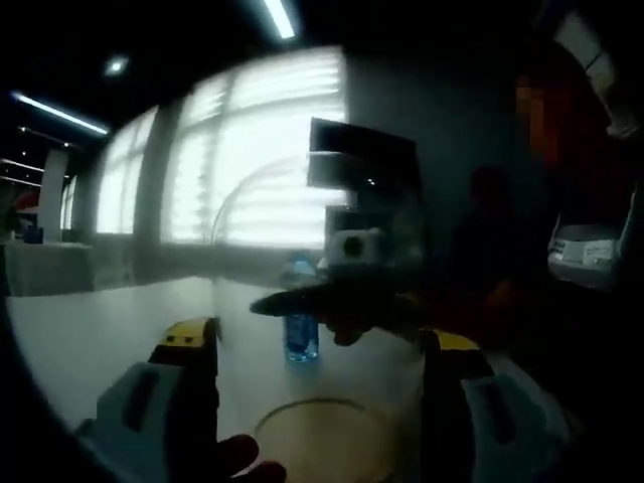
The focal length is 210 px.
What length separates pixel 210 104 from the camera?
166.2cm

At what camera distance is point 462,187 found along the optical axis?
3.756ft

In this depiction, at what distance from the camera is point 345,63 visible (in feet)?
4.63

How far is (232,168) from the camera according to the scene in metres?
1.50

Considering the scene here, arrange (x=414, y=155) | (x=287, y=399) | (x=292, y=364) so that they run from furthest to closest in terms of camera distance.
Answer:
(x=414, y=155), (x=292, y=364), (x=287, y=399)

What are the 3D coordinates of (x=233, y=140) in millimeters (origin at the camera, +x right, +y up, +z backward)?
(-765, 784, -1535)

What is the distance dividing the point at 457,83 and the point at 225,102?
212.2cm

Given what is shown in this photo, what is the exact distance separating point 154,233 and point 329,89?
2.12 m

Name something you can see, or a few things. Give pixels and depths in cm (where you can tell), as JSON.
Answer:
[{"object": "dark screen", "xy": [362, 161]}, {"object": "blue Mizone bottle", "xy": [300, 327], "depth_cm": 34.5}, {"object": "white table", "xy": [91, 322]}]

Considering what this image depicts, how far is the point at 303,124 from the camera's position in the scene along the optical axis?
1.42 meters

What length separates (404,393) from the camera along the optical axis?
231 mm

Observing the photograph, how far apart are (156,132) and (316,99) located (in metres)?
2.16

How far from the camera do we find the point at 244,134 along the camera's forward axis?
59.82 inches

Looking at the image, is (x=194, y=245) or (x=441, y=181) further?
(x=194, y=245)

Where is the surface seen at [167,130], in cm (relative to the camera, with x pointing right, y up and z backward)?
(-188.6, 124.2, -178.4)

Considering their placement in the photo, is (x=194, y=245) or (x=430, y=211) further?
(x=194, y=245)

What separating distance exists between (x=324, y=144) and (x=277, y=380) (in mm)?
915

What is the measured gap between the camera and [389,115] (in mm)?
1294
